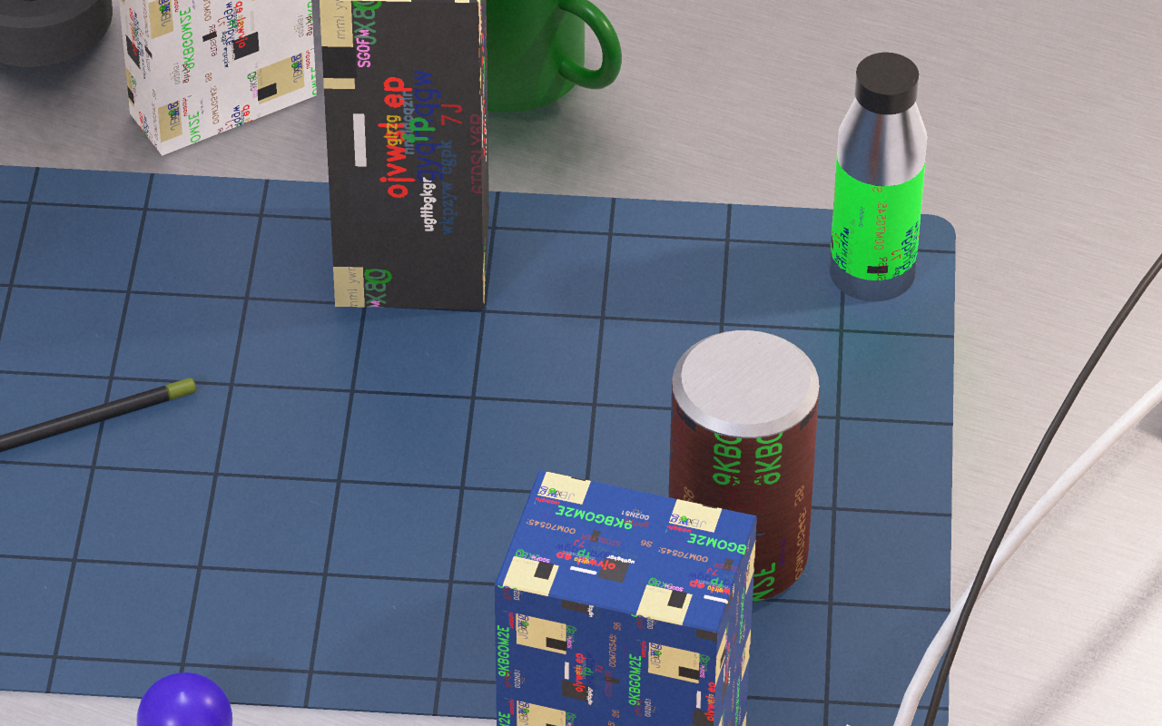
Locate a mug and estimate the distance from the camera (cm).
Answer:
(544,52), 219.8 cm

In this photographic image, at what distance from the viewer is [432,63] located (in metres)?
2.002

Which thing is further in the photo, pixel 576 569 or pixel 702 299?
pixel 702 299

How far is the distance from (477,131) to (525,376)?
0.131 metres

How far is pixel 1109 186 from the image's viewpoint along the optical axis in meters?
2.186

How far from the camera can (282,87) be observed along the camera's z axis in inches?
87.05

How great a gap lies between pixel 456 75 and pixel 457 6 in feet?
0.141

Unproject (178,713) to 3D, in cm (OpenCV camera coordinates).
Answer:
(-17.8, 15.5, 189.4)

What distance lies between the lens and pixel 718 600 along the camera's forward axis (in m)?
1.764

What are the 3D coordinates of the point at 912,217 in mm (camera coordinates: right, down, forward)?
(162, -71, 2094)

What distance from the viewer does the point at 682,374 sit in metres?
1.923

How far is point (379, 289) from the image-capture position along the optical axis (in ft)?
6.926

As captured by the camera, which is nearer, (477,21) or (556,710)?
(556,710)

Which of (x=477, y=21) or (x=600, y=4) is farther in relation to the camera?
(x=600, y=4)

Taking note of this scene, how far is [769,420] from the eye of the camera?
190.4 centimetres

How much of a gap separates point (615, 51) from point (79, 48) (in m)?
0.287

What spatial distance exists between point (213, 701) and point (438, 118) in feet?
1.013

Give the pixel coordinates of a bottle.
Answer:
(879, 181)

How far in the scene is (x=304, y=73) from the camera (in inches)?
87.13
